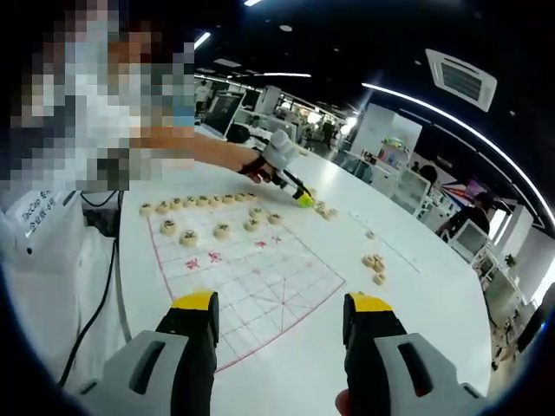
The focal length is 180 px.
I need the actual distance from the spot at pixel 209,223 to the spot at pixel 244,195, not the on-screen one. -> ~126 mm
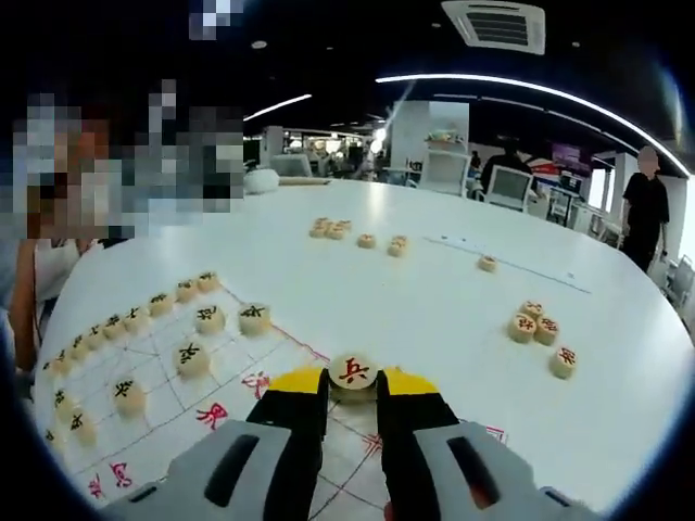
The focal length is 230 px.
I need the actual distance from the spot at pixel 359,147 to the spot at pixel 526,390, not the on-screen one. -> ~5281 mm
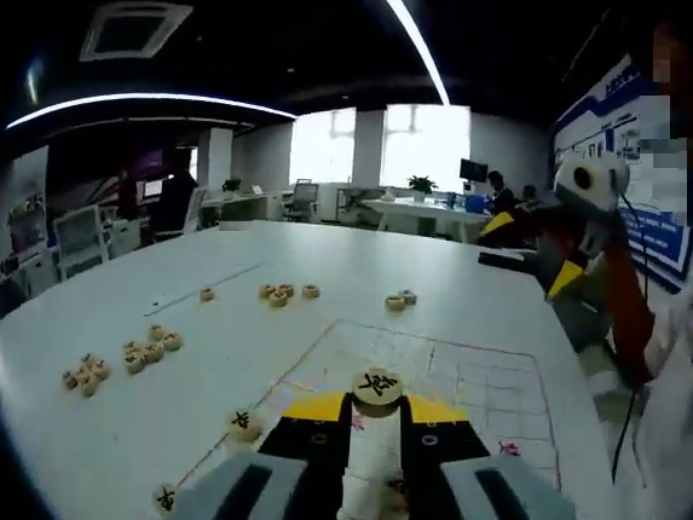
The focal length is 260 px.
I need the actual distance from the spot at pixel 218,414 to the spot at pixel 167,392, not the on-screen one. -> ~66 mm
